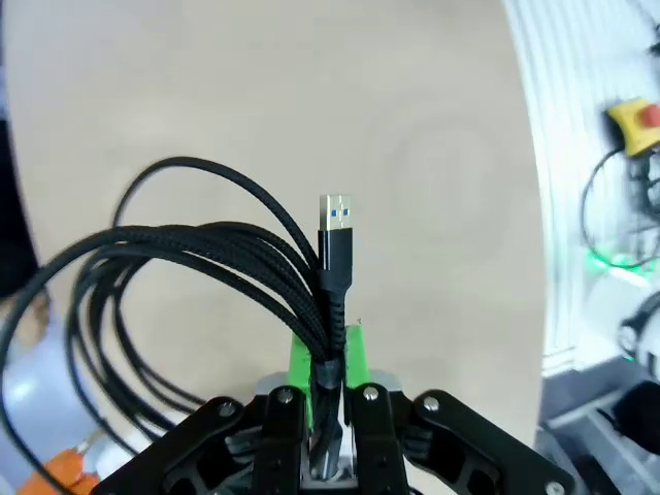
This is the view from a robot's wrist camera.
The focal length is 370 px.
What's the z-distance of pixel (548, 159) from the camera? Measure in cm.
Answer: 48.4 cm
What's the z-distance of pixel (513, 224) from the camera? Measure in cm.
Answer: 36.2 cm
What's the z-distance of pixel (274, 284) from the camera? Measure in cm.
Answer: 12.4 cm
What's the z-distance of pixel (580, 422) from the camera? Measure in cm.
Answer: 134.8 cm
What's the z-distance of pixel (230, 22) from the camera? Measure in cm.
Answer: 30.9 cm
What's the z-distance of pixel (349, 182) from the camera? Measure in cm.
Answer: 35.3 cm
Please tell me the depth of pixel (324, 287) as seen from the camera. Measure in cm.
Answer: 12.8 cm
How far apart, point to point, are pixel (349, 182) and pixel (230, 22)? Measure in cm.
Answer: 20.1 cm
